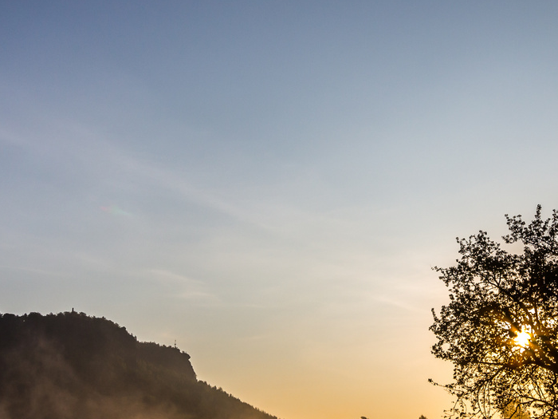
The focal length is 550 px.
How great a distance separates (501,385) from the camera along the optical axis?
27347 millimetres

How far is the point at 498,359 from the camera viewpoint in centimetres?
2729

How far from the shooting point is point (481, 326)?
91.1 feet

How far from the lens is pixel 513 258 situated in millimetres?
28203

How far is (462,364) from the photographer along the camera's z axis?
1089 inches

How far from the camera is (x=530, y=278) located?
27.4 meters

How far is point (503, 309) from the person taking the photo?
2764cm

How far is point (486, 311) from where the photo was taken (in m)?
27.7
